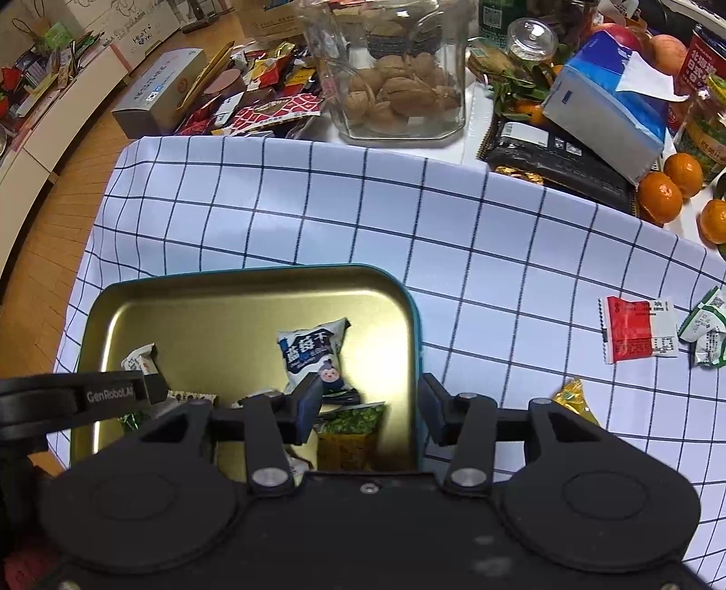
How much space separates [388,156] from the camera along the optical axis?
8.41 inches

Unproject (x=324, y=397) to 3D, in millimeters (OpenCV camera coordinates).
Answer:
(-28, 60, 198)

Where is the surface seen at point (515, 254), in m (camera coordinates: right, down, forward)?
(0.100, -0.031, 0.219)

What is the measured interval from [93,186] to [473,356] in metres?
1.393

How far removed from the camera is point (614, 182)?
0.689ft

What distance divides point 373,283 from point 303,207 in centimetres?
8.0

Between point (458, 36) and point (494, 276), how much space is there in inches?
6.94

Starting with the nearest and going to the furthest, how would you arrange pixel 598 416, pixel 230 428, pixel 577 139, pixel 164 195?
pixel 230 428, pixel 598 416, pixel 577 139, pixel 164 195

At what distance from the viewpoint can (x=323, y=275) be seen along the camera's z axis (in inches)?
8.76

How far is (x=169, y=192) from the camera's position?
25.1 cm

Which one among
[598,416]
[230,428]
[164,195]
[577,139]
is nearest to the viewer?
[230,428]

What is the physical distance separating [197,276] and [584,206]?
0.931 ft

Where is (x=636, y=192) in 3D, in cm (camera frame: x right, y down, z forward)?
(21.9, -8.8, 20.6)

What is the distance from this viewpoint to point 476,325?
0.720 ft

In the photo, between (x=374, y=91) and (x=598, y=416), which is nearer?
(x=598, y=416)

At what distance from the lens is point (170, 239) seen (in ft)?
0.820

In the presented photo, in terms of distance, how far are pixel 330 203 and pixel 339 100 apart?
0.098 metres

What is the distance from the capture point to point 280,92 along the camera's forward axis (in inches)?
12.23

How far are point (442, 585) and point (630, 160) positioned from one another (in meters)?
0.292

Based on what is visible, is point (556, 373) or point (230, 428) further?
point (556, 373)

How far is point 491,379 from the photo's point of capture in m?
0.206

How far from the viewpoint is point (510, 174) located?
0.769 feet

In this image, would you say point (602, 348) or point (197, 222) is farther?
point (197, 222)
